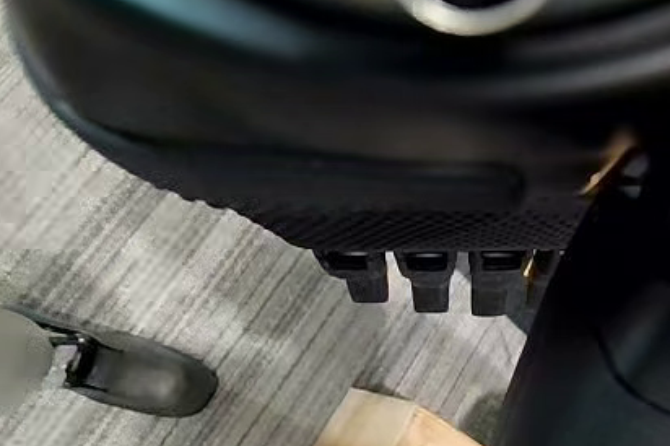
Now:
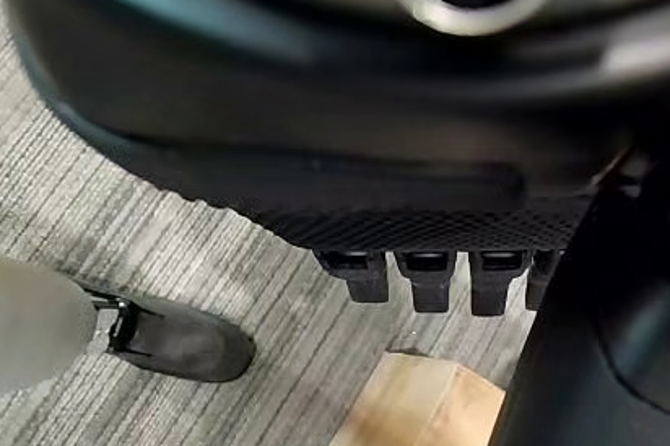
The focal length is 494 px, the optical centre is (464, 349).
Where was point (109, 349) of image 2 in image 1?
[65, 384]
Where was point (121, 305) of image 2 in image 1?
[80, 340]
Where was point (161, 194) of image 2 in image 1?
[130, 229]
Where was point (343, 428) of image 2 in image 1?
out of view
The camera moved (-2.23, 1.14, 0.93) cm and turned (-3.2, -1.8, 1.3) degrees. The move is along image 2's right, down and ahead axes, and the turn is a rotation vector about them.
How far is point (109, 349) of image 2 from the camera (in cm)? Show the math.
Match in image 1: (65, 384)
Lens distortion: small
Corrected for the turn = (65, 384) rotated by (3.2, 1.8, -1.3) degrees = (92, 364)
Disparity in x = 92 − 109 = -17 px
Pixels from centre = 92 − 464 = -372 px
Depth = (focal length × move right − pixels from centre × move ahead) / disparity = (494 × (-2.23) − (-372) × 0.93) / (-17) = (-1101.62 − (-345.96)) / (-17) = -755.66 / (-17) = 44.5 cm
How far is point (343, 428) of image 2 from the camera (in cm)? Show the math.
Match in image 1: out of view, so can't triangulate
Depth by eye ≈ 53.3 cm
